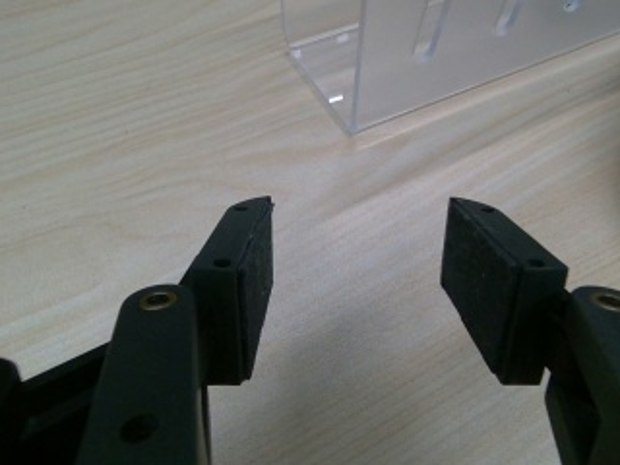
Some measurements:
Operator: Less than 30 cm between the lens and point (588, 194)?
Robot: Yes
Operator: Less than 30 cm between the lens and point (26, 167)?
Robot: Yes
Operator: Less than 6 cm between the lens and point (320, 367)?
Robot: No
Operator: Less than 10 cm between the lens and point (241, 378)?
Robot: Yes
